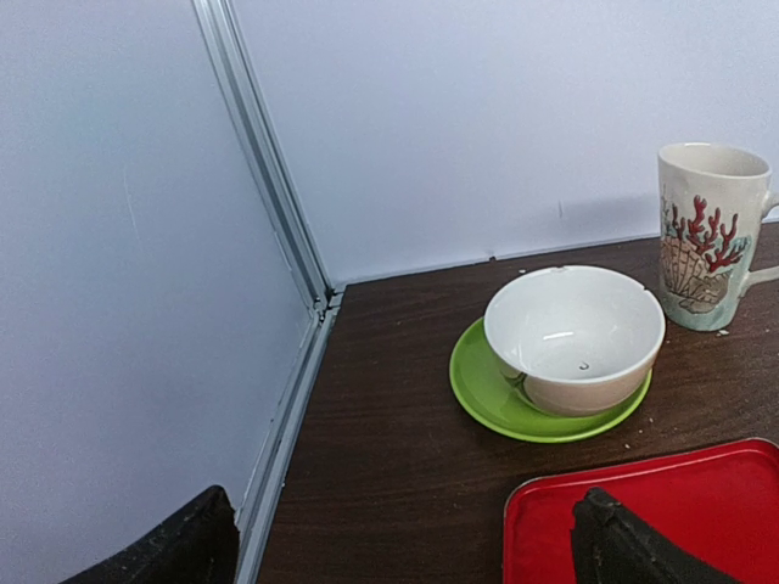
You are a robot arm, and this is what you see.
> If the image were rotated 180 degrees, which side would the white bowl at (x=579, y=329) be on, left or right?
left
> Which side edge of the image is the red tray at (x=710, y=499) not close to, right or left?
left
